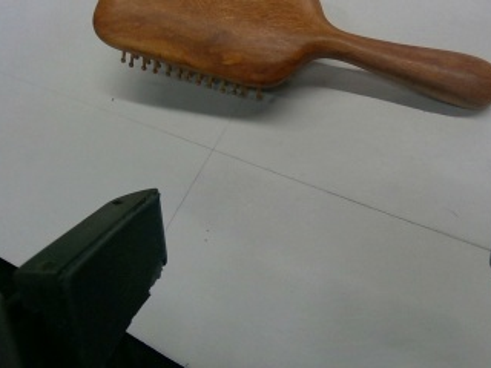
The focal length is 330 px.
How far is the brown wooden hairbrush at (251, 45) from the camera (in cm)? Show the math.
Physical span ≈ 21.8 cm
Opposite edges: (100, 37), (479, 59)
Span in pixels = √((479 − 100)² + (59 − 37)²) = 380 px
Depth = focal length × physical span / span in pixels = 330 × 21.8 / 380 = 18.9 cm
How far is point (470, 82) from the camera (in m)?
0.18
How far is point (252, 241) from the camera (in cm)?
18.1
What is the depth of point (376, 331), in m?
0.16
